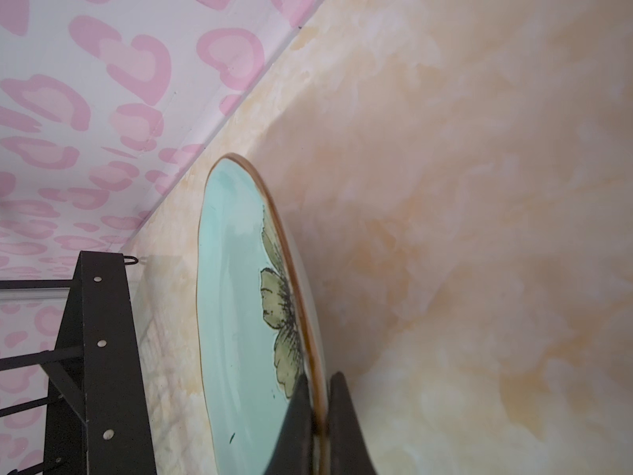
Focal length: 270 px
Comparing how far the spot at 121,367 and the spot at 254,28 are from the camera, the farther is the spot at 121,367.
Along the camera's viewing axis, the spot at 119,162 is 348 mm out.
A string stretched from the spot at 59,386 to the spot at 119,162 would measure 245 mm.
Looking at the spot at 29,214 and the spot at 216,389, the camera sits closer to the spot at 216,389.
The spot at 59,386 lies at roughly 263 mm from the camera.
Relative to the camera, the spot at 565,290 sits at a depth of 94 mm.
